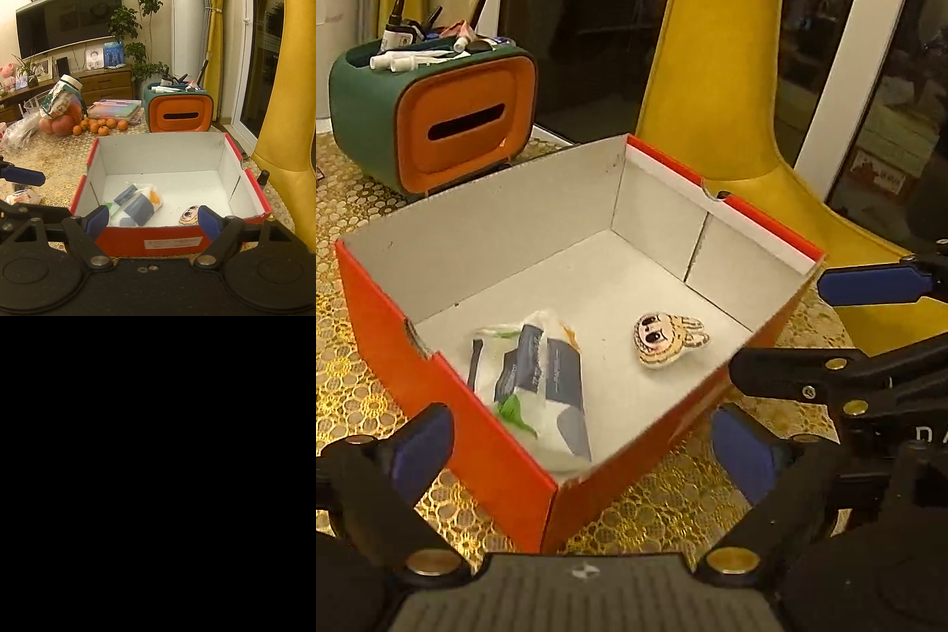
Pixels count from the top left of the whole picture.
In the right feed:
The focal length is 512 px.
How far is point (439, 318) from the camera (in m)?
0.399
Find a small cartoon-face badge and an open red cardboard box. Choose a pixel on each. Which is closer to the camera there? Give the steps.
Small cartoon-face badge: pixel (668, 339), depth ≈ 38.1 cm
Open red cardboard box: pixel (468, 416), depth ≈ 23.3 cm
Comparison: 23.3 < 38.1
Closer to the camera: open red cardboard box
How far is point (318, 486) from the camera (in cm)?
8.2
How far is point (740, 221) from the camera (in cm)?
39.9
